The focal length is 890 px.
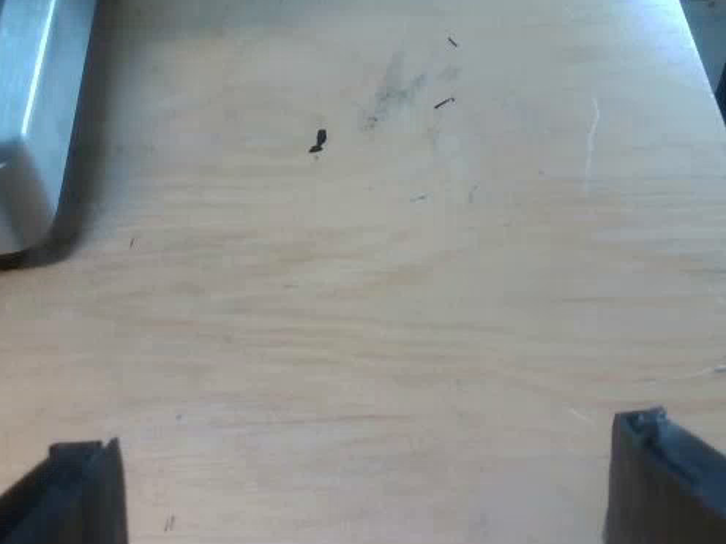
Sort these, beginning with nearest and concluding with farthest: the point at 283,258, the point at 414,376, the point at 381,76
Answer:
1. the point at 414,376
2. the point at 283,258
3. the point at 381,76

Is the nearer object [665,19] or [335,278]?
[335,278]

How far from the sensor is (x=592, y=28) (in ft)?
1.32

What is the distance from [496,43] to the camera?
1.317 feet

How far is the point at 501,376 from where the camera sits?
308mm

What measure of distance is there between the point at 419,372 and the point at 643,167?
12.6 cm

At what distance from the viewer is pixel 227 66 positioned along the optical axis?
409mm

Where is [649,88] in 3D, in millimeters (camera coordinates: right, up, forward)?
(119, 76, 378)

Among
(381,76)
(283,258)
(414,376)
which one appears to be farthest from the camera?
(381,76)

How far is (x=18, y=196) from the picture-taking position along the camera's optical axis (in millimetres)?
325

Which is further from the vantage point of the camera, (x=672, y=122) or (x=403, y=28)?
(x=403, y=28)

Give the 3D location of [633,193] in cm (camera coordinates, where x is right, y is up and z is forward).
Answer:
(10.4, 3.0, 34.8)

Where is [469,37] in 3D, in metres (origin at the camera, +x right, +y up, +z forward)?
(0.048, 0.105, 0.406)

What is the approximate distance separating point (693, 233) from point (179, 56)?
0.24 metres

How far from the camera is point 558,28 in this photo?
15.86 inches

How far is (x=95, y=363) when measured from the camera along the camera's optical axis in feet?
1.06

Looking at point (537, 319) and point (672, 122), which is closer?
point (537, 319)

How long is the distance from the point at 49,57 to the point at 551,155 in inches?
7.90

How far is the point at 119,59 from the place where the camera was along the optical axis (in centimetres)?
41.8

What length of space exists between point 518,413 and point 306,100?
172 millimetres

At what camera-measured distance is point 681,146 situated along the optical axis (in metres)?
0.36

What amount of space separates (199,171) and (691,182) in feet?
0.64

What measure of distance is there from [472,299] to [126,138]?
0.555 ft
